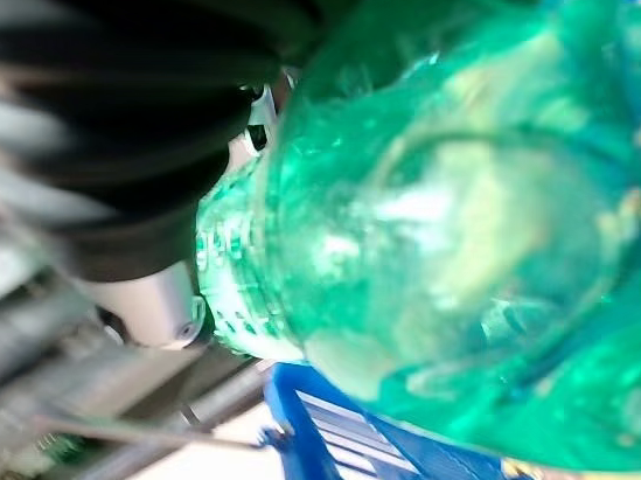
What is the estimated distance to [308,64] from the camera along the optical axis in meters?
0.09

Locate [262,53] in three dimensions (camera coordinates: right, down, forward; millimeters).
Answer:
(-10, -32, 67)

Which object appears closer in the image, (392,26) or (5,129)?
(5,129)

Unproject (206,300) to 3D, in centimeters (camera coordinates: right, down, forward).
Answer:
(-4.9, 2.6, 15.6)

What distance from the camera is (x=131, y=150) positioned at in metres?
0.07

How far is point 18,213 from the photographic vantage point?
7.2cm

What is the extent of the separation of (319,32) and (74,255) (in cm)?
7.2

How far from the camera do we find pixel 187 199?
0.08m

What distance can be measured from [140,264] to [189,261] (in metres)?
0.01

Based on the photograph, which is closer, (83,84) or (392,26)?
(83,84)

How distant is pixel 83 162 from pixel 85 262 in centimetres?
3.6

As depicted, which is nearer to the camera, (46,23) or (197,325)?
(46,23)

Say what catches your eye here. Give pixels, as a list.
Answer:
- bottle (480, 224)

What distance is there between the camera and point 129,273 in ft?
0.32

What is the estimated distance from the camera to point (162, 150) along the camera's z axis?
69mm

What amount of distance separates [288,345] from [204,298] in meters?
0.04

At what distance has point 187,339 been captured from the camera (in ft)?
0.45

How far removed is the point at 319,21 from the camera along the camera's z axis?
0.07 m
